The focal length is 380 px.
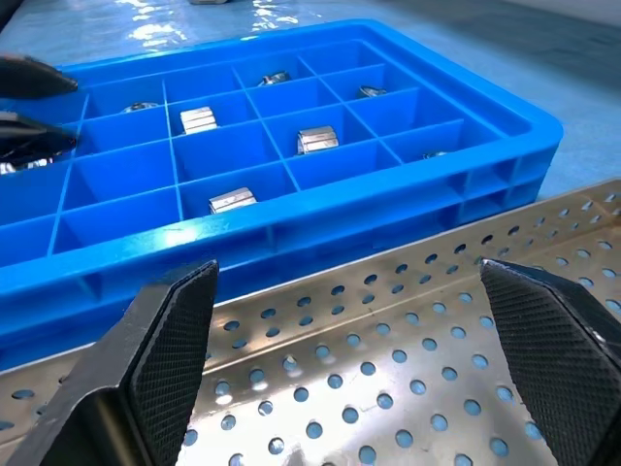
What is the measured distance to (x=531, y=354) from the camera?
0.079 meters

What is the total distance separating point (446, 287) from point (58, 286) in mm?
162

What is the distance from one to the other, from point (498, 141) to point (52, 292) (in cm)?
19.1

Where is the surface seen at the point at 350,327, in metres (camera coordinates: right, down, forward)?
(0.020, 0.042, 0.170)

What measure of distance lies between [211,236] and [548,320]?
103 millimetres

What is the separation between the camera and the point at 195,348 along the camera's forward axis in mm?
82

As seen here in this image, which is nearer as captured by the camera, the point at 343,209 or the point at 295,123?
the point at 343,209

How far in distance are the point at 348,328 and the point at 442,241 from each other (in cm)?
5.6

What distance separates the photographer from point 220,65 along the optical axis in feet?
0.981

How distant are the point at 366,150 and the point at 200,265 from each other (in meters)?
0.143

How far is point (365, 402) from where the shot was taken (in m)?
0.147

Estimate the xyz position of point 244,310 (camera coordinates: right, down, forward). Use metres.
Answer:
(-0.023, 0.029, 0.144)

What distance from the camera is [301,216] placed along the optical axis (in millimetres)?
146

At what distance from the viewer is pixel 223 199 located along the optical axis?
18.4cm

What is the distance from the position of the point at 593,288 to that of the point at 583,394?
5.65 inches

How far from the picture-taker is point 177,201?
0.618ft

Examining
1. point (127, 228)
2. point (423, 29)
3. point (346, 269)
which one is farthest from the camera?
point (423, 29)

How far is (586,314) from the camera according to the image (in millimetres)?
68

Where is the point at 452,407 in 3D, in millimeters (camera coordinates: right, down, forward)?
(56, 66, 143)

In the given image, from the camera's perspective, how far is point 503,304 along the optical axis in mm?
91

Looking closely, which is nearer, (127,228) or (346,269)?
(346,269)

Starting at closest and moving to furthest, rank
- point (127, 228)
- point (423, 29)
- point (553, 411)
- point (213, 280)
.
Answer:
point (553, 411), point (213, 280), point (127, 228), point (423, 29)
